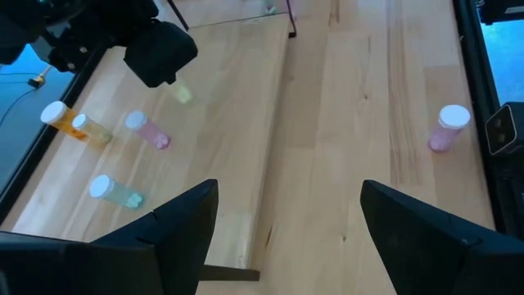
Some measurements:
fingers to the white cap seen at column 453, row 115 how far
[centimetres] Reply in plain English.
Distance from the fingertips to the white cap seen at column 453, row 115: 25.0 centimeters.
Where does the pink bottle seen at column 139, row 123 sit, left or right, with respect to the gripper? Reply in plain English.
The pink bottle seen at column 139, row 123 lies to the gripper's left.
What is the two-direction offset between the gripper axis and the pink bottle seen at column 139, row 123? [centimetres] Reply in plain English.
To center the pink bottle seen at column 139, row 123 on the tool axis, the gripper moves 16.6 centimeters left and 2.5 centimeters down.
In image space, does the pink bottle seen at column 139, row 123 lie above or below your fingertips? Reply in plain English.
In the shot, the pink bottle seen at column 139, row 123 is above the fingertips.
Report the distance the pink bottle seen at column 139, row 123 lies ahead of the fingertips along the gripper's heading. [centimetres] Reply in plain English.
In the gripper's forward direction, the gap from the tips to the pink bottle seen at column 139, row 123 measures 22.3 centimeters.
